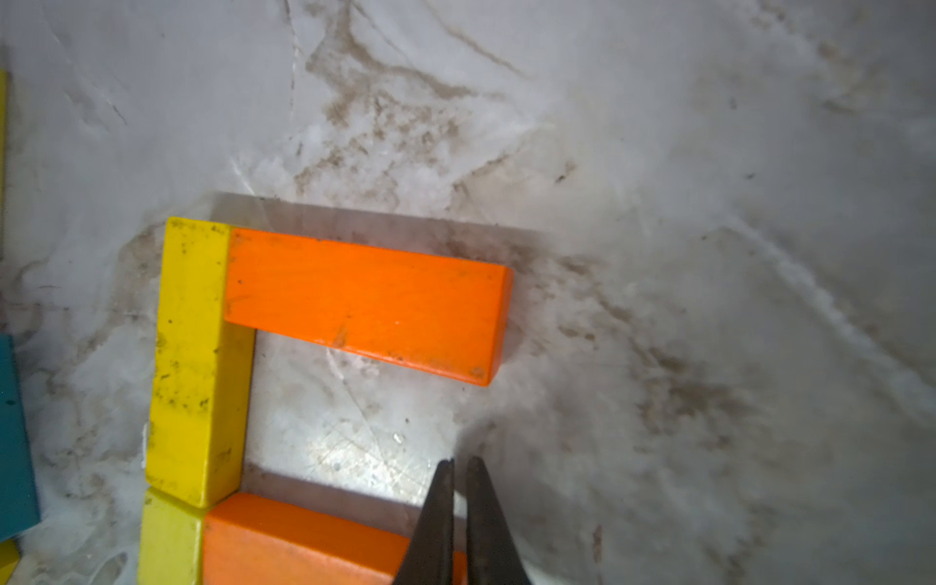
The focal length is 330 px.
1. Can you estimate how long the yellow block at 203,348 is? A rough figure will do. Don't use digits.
Nine centimetres
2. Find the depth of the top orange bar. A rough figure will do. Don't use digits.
Nine centimetres
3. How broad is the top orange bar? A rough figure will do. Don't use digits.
Three centimetres
